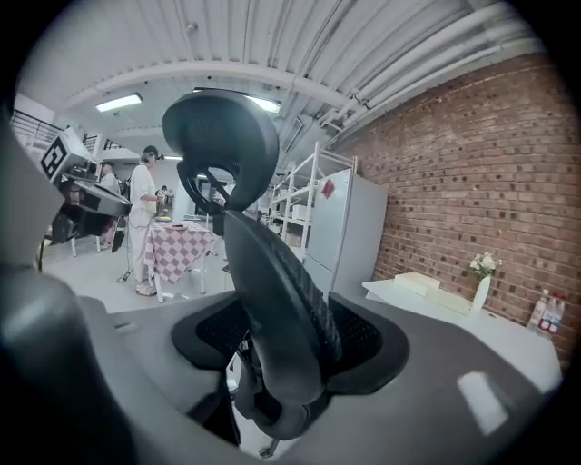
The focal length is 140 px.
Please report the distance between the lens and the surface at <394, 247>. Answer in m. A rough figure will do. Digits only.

1.1

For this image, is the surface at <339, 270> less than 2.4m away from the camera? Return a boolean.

true

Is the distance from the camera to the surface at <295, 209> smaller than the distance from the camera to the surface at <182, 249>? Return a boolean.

false

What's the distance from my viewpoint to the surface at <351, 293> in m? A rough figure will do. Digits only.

1.2

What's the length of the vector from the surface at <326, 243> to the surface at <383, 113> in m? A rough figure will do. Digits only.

1.8

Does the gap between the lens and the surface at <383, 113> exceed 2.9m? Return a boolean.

false

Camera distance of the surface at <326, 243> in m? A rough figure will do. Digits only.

1.2

